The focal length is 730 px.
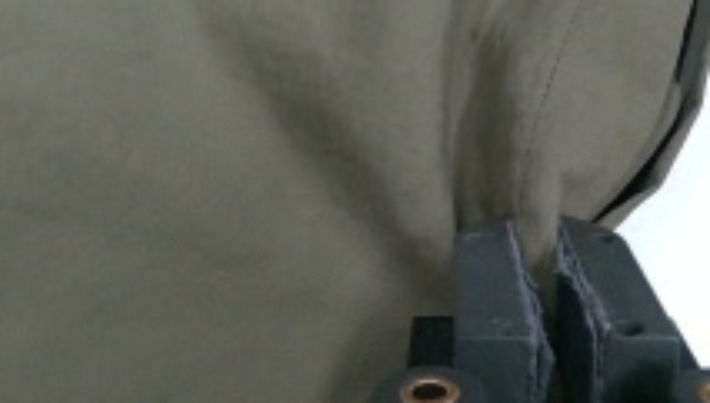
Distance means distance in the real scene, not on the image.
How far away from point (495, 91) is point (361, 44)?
0.086ft

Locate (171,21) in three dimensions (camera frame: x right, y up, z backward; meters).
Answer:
(-0.032, 0.032, -0.138)

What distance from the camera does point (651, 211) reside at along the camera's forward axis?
151 millimetres

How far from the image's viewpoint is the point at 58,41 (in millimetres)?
137

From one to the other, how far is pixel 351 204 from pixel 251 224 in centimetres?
1.6

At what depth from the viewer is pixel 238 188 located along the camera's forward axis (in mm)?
122

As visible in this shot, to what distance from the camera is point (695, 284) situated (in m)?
0.142

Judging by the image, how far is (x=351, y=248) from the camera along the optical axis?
4.63 inches

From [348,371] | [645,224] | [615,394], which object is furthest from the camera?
[645,224]

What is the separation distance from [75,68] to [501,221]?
0.260 ft

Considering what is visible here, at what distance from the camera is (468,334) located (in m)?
0.076

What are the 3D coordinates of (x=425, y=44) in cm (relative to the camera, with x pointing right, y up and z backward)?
(1.3, 2.7, -12.8)

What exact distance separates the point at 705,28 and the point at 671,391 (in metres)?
0.084

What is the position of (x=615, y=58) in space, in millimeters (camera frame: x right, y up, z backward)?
(43, 24, -117)

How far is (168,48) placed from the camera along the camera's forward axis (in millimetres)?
135

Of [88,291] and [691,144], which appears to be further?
[691,144]

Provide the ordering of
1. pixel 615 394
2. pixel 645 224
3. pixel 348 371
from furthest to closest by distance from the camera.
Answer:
pixel 645 224
pixel 348 371
pixel 615 394

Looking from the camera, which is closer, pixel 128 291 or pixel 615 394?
pixel 615 394

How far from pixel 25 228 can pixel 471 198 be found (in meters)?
0.069

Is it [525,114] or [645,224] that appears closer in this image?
[525,114]

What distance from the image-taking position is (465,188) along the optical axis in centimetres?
11.8

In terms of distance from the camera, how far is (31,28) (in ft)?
0.455
